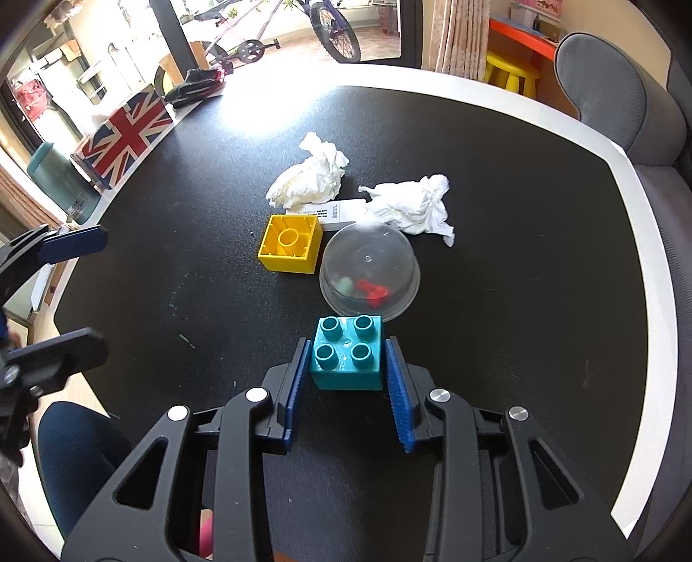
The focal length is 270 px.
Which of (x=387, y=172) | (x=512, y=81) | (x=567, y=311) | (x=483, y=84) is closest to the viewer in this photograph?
(x=567, y=311)

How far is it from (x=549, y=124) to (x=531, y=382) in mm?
323

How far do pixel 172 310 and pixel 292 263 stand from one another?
10.8 centimetres

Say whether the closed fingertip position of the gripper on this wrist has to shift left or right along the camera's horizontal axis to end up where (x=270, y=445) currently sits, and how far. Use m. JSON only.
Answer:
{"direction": "left", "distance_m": 0.023}

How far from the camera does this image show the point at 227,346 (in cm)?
15.5

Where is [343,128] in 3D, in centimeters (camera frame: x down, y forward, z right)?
(-15.3, 23.6, -0.2)

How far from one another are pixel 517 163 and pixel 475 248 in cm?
11.9

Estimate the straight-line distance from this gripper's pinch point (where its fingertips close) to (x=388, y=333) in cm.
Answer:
3.1

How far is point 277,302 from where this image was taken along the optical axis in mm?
164

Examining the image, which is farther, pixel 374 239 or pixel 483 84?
pixel 483 84

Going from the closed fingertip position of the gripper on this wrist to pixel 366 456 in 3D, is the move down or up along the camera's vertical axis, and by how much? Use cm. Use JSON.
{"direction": "down", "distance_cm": 5.8}

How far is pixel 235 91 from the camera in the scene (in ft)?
1.11

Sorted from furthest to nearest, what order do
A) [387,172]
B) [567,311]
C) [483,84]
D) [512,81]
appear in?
[512,81] > [483,84] > [387,172] > [567,311]

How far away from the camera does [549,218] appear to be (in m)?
0.17

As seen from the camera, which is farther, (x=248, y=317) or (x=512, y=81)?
(x=512, y=81)

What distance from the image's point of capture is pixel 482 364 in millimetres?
132

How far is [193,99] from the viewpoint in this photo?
341mm

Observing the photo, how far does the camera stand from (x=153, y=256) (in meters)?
0.20

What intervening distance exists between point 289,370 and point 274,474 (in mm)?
84

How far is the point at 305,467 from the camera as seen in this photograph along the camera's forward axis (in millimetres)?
120

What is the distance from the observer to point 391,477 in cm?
11.3

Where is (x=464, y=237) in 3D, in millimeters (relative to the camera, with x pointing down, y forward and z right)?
(-29, 167, 81)

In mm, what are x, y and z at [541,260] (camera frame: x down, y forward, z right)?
(-14, 153, 140)

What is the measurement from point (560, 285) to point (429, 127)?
7.42 inches

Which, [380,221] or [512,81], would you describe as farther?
[512,81]

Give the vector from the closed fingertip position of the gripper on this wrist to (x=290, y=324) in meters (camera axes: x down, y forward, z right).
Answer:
(-0.010, 0.028, -0.034)

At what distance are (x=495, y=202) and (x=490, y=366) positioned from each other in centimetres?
12.4
